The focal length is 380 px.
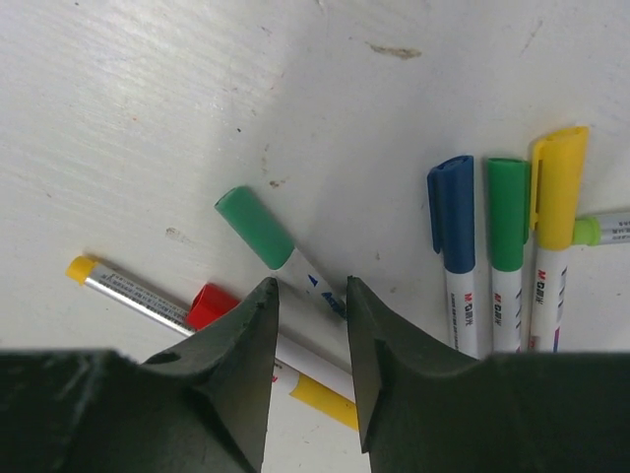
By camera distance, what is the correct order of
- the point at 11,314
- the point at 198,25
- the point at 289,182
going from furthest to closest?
the point at 11,314, the point at 289,182, the point at 198,25

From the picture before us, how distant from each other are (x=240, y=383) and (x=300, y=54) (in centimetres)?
9.4

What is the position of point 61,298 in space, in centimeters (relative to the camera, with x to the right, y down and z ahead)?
(-10.3, 2.4, 15.4)

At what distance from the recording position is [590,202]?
136 millimetres

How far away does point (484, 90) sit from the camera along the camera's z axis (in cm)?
12.0

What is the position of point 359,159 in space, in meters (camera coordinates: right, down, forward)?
(0.015, -0.027, 0.129)

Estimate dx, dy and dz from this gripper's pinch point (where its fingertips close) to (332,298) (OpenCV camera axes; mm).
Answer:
(8, 5, 1)

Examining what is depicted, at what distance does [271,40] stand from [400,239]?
0.080 meters

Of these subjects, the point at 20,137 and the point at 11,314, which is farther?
the point at 11,314

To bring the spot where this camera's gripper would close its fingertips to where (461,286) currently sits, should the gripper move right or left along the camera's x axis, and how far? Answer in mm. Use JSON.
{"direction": "right", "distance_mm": 54}

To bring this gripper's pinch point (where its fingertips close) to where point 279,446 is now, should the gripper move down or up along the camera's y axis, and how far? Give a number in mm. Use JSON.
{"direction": "down", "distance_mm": 87}

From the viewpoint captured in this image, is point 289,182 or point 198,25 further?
point 289,182

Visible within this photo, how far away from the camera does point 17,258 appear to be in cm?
14.6

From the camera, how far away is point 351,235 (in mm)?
142

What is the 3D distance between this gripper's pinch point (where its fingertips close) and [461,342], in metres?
0.063

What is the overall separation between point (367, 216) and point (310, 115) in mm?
40

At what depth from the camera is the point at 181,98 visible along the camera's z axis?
0.121 meters

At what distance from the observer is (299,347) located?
160 millimetres

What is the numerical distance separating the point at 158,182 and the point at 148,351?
78mm

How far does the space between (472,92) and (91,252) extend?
14.7 cm

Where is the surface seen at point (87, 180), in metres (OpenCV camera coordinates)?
(-0.080, -0.020, 0.133)

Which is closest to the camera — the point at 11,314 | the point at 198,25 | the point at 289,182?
the point at 198,25

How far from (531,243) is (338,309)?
7.6 centimetres

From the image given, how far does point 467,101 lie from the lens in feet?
0.398

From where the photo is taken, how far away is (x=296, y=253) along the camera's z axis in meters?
0.141

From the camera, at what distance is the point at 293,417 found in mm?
183
